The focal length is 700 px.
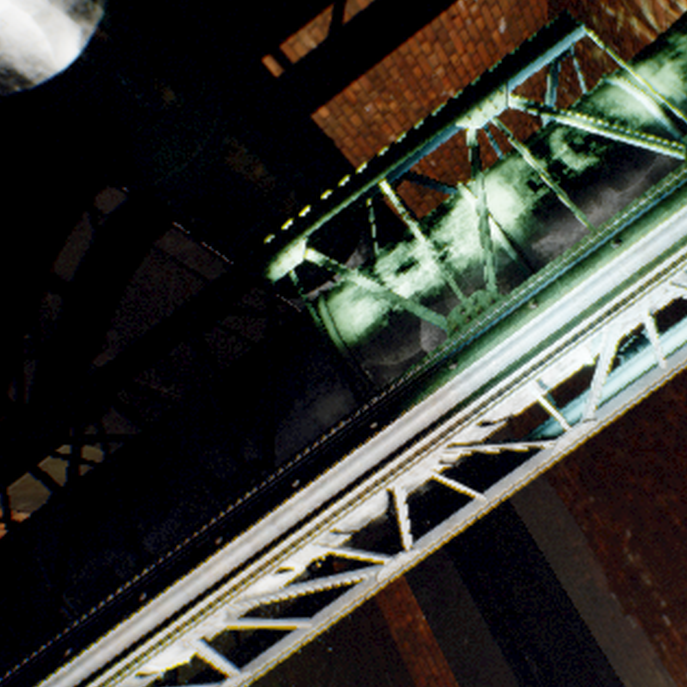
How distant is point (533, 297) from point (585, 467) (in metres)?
10.5

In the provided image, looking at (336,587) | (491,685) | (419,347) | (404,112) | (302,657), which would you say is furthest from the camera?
(302,657)

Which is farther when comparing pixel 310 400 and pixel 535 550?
pixel 535 550

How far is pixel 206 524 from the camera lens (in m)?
1.74

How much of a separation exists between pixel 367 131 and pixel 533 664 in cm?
723

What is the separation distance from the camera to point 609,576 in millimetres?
10375

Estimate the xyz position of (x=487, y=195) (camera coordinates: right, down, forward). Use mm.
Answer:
(388, -393, 1800)

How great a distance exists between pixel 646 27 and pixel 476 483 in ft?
13.5

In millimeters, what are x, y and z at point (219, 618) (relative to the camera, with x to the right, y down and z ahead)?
(-285, 680, 1843)

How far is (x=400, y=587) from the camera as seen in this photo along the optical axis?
9.78 m

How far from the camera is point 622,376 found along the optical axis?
2.10 m

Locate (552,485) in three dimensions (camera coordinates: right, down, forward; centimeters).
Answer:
(356, 240, 1134)

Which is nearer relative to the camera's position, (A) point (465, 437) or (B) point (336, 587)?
(A) point (465, 437)

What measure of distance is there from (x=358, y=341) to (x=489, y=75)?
0.79m

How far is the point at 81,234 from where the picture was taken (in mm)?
6061

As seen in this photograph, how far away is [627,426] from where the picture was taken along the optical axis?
434 inches

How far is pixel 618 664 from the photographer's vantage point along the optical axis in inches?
390

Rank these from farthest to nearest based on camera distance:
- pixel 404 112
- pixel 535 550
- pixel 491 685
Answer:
pixel 535 550 → pixel 491 685 → pixel 404 112

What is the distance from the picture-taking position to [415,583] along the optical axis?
962 centimetres

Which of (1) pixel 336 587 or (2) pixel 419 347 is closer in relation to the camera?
(2) pixel 419 347

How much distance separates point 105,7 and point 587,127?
6.14ft

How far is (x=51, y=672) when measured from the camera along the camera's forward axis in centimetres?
182

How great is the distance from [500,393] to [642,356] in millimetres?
773
